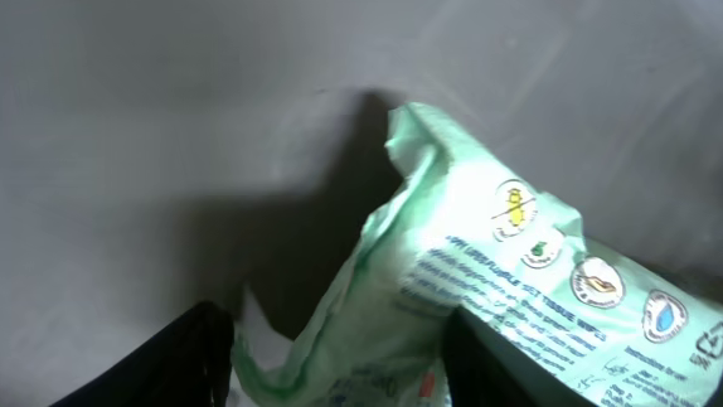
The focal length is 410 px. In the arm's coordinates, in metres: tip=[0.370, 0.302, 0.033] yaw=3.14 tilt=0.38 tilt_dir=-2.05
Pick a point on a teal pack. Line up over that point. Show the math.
Teal pack: at (475, 245)
Spot straight below the gripper: (331, 326)
Offset right in the image ≈ 0.025 m
Offset up in the image ≈ 0.024 m
Image right, in the arm's axes = (cos(yaw), sin(yaw)) = (cos(3.14), sin(3.14)) = (-1.000, 0.002)
Image up, in the arm's axes = (-sin(yaw), cos(yaw)) = (-0.002, -1.000)
Move = offset right · image right + offset up · image up = 0.025 · (-1.000, 0.002) + 0.024 · (-0.002, -1.000) = (-0.025, -0.024) m
Goal = tip + move = (0.370, 0.302) + (-0.025, -0.024) = (0.345, 0.278) m
Distance to move = √((-0.025)² + (-0.024)²) = 0.035 m
Lined up to begin with (within 0.02 m)? 0.035 ≥ 0.02, so no
